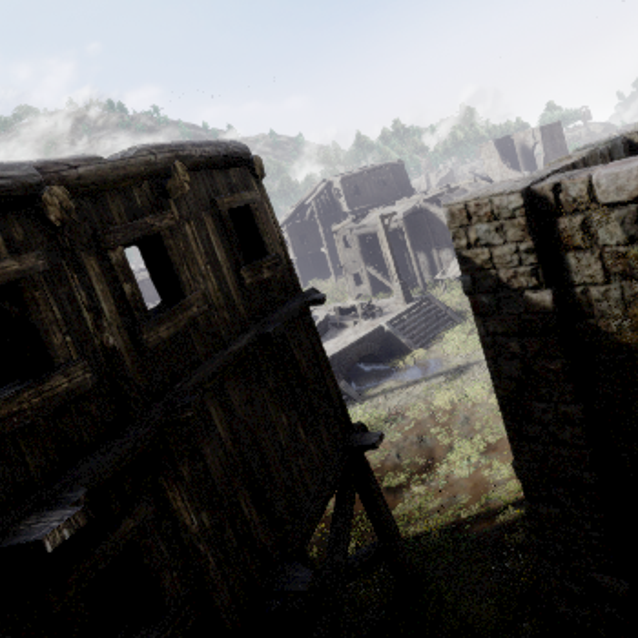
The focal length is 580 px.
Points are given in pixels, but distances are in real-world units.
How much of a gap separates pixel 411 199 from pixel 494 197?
34976 millimetres

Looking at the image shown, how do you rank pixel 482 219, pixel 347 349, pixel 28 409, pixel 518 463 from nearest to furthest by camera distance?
1. pixel 28 409
2. pixel 482 219
3. pixel 518 463
4. pixel 347 349

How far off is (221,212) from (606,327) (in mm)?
5717

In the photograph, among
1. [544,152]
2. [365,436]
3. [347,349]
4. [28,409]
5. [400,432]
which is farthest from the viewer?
[544,152]

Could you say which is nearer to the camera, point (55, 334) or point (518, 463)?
point (55, 334)

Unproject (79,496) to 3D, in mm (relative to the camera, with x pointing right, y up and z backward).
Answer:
(-1996, -1470, -5540)

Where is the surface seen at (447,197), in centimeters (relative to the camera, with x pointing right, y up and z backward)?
(880, 829, -3847)

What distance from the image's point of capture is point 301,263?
55.7 meters

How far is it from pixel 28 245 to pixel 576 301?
6371mm

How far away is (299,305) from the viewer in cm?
1039

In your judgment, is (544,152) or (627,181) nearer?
(627,181)

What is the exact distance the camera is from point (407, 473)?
18234 millimetres

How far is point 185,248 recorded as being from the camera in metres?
8.12

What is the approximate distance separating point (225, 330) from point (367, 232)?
31436 millimetres

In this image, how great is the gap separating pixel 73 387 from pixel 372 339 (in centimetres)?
2145

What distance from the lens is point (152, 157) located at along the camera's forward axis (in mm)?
7779

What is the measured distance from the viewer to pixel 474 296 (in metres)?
8.22

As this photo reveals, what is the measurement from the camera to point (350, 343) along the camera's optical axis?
1028 inches

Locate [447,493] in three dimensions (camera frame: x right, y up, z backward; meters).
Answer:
(3.61, -4.75, -16.54)

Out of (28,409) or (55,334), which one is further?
(55,334)

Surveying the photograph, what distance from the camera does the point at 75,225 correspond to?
6620 mm

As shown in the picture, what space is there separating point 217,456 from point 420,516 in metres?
9.57

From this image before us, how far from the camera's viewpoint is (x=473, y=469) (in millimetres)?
17236
